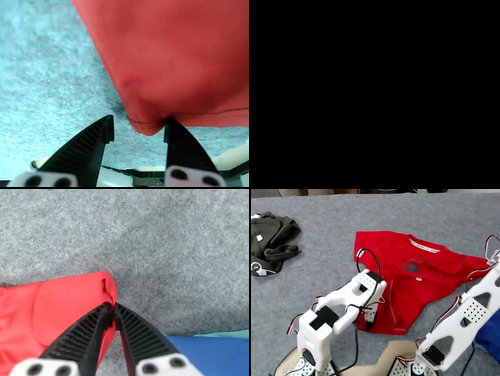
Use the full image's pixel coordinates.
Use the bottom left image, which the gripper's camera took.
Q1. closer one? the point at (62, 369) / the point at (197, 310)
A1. The point at (62, 369).

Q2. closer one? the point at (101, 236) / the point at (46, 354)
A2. The point at (46, 354).

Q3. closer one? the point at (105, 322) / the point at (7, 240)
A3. The point at (105, 322).

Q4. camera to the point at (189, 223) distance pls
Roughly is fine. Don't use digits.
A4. Two hundred two millimetres.

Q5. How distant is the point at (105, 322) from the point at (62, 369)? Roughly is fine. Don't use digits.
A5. Fifty-three millimetres.

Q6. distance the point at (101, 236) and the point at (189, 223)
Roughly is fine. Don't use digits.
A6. One hundred two millimetres.

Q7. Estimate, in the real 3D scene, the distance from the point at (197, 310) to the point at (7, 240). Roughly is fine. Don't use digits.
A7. Two hundred forty-two millimetres.

